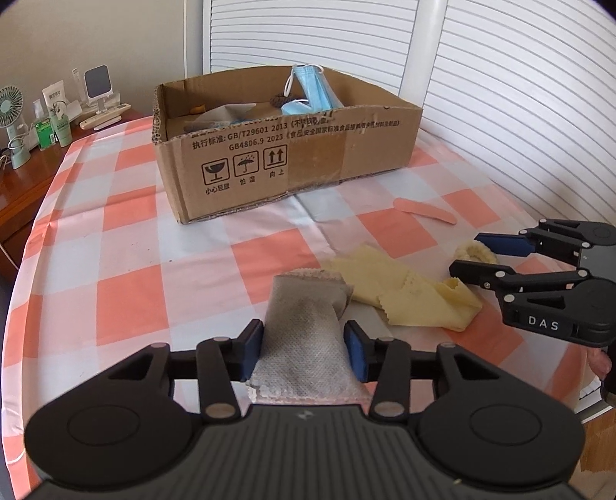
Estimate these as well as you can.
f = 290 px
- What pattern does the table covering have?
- Pinkish-orange and white checks
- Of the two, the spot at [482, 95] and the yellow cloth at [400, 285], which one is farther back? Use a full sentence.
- Of the spot at [482, 95] and the yellow cloth at [400, 285], the more distant from the viewpoint is the spot at [482, 95].
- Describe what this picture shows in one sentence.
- A black gripper with blue inner pads reaches for a grey piece of fabric on a covered table, with a yellow cloth, an open box and a second gripper nearby.
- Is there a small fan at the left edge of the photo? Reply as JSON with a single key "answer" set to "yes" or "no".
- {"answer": "yes"}
